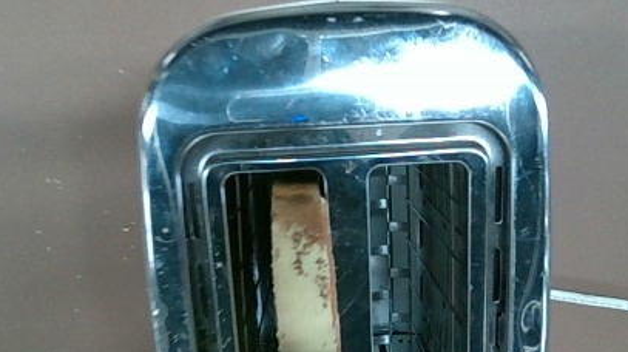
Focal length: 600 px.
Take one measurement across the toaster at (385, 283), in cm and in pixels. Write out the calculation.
Physical span ≈ 15.1 cm
Opposite edges: (150, 286), (548, 281)
Span in the image = √((548 - 150)² + (286 - 281)²) = 398 px
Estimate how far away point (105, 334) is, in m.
0.418
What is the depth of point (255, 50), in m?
0.202
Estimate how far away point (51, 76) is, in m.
0.379
